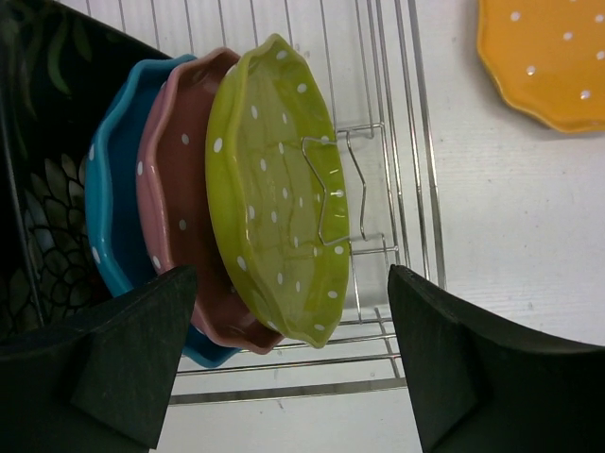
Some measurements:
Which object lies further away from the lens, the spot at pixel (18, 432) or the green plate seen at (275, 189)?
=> the green plate seen at (275, 189)
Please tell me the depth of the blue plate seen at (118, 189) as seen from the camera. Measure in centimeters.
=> 16.6 cm
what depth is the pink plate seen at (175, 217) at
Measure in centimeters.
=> 18.0 cm
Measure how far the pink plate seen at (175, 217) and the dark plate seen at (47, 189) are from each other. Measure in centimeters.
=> 6.0 cm
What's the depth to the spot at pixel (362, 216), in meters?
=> 0.342 m
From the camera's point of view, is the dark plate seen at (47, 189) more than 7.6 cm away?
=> yes
